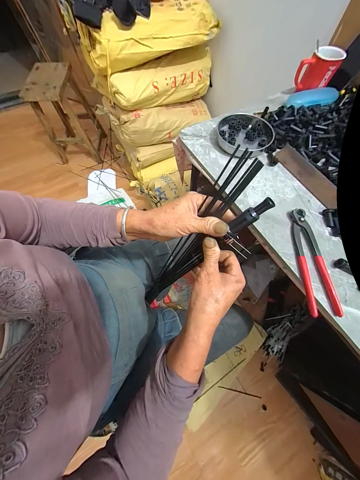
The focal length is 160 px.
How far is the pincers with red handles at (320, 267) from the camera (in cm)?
30.4
